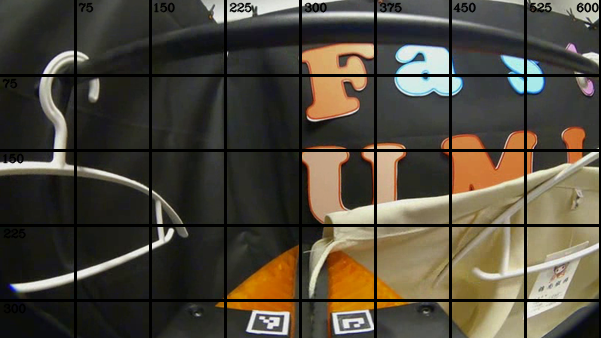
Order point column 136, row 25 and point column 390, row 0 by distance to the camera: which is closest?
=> point column 136, row 25
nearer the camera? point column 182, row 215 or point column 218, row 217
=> point column 182, row 215
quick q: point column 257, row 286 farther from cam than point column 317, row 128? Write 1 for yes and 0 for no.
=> 0
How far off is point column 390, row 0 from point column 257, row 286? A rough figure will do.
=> about 1207 millimeters
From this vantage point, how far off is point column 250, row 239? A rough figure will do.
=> about 848 millimeters
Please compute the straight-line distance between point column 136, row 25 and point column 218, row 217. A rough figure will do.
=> about 719 millimeters
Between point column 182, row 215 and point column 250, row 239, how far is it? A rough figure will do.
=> about 302 millimeters
